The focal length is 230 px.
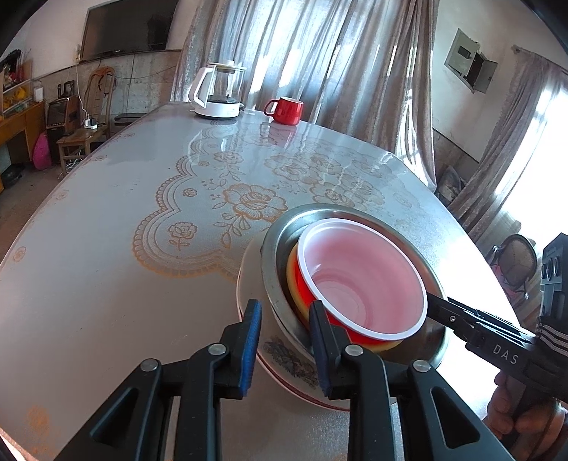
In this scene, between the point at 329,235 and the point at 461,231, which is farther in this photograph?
the point at 461,231

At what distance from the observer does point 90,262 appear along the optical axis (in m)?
0.168

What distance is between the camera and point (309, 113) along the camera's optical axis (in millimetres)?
1712

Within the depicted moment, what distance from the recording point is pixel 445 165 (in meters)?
2.173

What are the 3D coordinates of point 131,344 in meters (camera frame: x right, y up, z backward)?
(-0.122, -0.088, -0.132)

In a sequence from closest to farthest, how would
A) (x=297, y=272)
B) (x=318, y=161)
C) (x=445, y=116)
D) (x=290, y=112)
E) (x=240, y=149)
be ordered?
(x=297, y=272)
(x=240, y=149)
(x=318, y=161)
(x=290, y=112)
(x=445, y=116)

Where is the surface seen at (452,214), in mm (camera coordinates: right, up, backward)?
(1848, 213, -1977)

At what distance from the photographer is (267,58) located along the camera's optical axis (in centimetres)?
136.9

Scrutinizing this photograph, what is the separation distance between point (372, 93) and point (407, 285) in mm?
1865

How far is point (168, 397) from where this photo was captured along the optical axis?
57 mm

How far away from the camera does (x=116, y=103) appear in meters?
1.410

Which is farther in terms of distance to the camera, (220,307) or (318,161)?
(318,161)

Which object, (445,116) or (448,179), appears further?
(448,179)

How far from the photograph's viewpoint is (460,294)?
0.989 feet

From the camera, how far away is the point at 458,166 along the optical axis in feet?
7.000

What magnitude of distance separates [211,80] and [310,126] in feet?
1.336

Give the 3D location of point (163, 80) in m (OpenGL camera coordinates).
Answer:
(-1.017, 1.304, -1.410)

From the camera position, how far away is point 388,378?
0.203 ft

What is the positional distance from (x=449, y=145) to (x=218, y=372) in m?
2.970

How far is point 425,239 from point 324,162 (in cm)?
28.5

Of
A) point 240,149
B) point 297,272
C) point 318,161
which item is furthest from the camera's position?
point 318,161

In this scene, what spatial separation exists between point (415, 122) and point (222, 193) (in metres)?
1.998

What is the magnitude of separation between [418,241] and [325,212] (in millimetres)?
277
